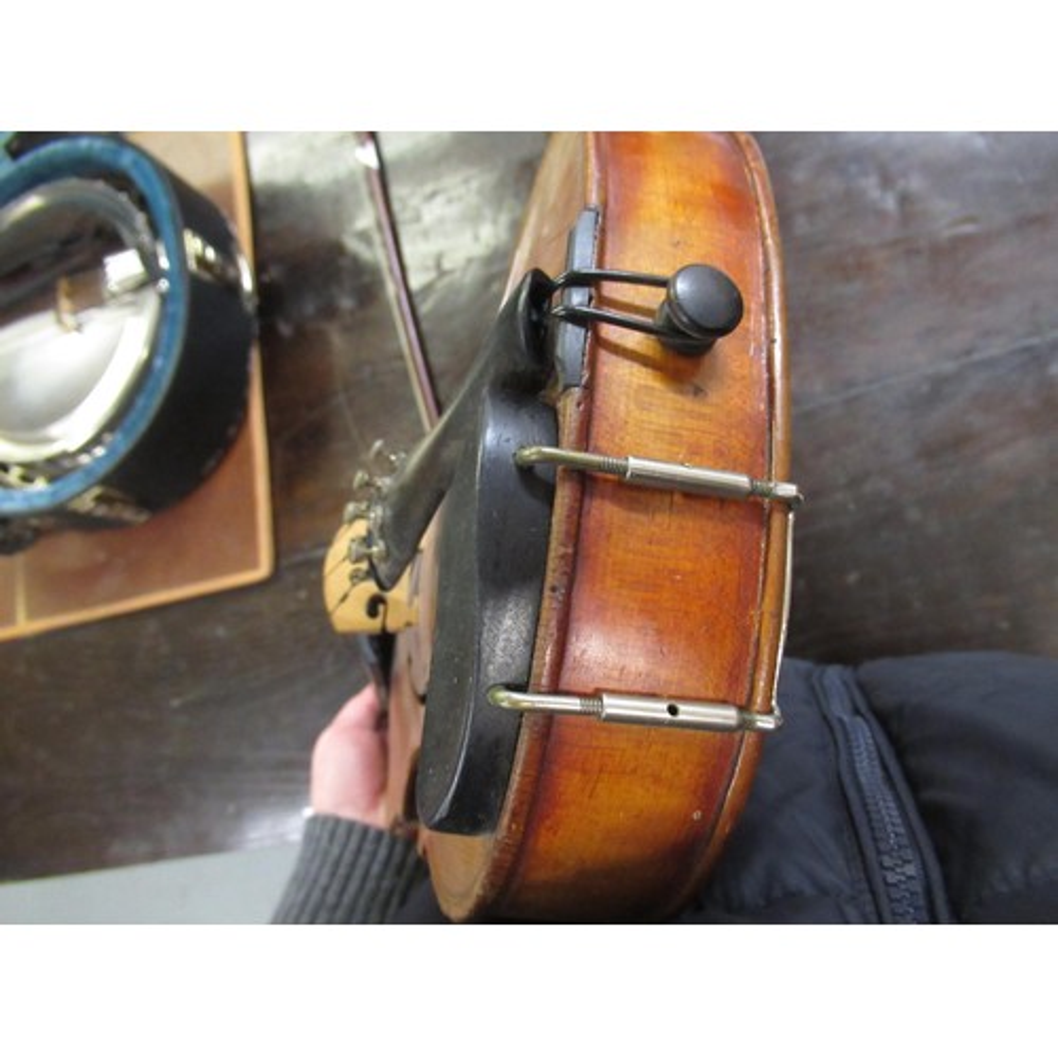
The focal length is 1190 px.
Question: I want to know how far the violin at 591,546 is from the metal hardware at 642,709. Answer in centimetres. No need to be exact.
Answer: 3

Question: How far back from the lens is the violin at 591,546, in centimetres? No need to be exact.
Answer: 18

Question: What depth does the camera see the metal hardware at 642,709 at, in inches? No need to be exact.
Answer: 7

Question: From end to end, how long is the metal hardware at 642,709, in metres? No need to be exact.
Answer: 0.05

